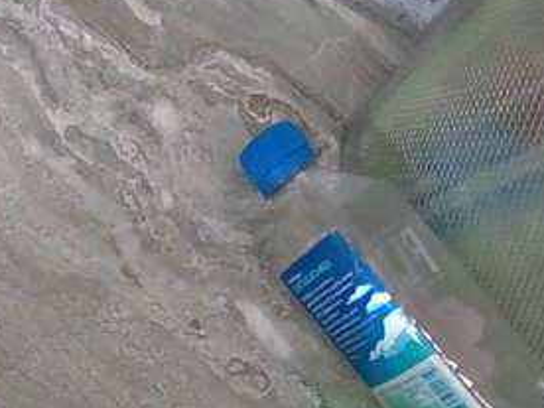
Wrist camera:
What's the spatial distance between the spot at pixel [434, 156] and the blue-capped bottle at [401, 308] in centimetres? Number only. 8.0
Could you work out the distance between the spot at pixel [261, 30] and the spot at pixel [446, 353] in centimetres? Number only. 22.1
Report the point-to-point distance between the spot at pixel [529, 365] and the spot at pixel [4, 340]. (Unit: centimetres) Number only. 21.1
At what distance from the camera does the blue-capped bottle at [401, 308] appear in centimetres? Number only. 30.9
Distance of the spot at pixel [140, 12] from the lens in centimetres? Number only. 39.8
Distance from the spot at pixel [517, 211] to the spot at pixel [140, 12] in centimetres? Number only. 20.7
Camera-to-spot at pixel [446, 353] range in centimetres? Number only. 30.9
